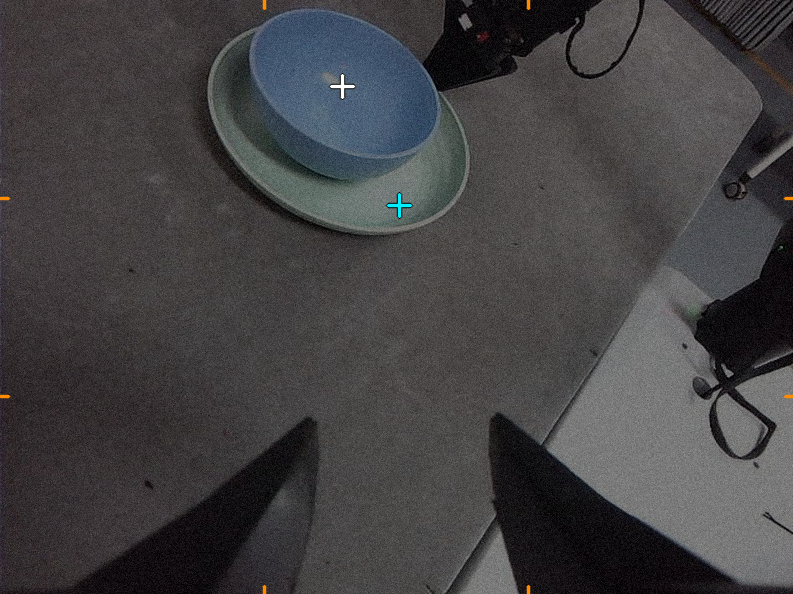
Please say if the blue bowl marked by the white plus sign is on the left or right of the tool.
left

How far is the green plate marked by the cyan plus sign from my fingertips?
approx. 32.1 cm

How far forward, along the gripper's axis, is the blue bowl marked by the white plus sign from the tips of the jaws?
approx. 37.3 cm

